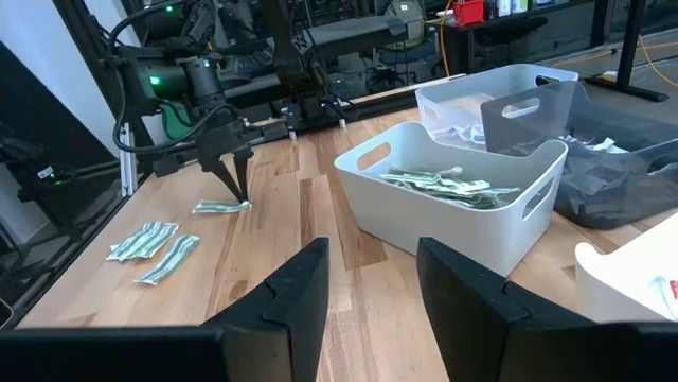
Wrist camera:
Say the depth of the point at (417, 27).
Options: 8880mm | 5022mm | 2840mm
2840mm
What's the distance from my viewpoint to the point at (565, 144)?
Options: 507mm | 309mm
309mm
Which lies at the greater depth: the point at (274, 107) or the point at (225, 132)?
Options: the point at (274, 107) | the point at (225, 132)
the point at (274, 107)
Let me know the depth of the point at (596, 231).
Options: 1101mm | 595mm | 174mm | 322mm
322mm
